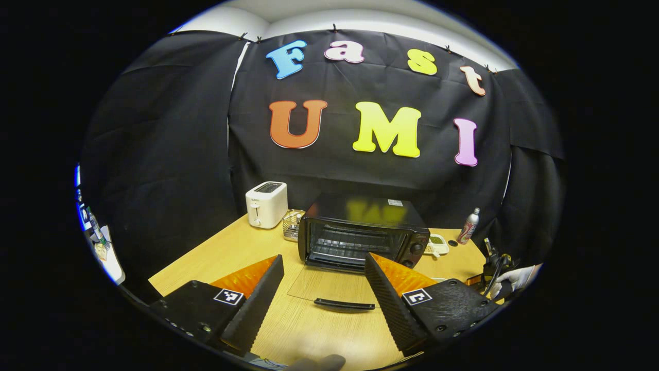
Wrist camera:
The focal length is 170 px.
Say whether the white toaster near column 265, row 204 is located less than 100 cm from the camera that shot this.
Yes

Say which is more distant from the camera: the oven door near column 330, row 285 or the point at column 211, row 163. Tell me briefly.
My answer is the point at column 211, row 163.

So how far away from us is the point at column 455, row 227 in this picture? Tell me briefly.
It's about 71.7 cm away.

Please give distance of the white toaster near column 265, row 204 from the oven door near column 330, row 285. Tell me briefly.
Straight line: 35.7 cm.

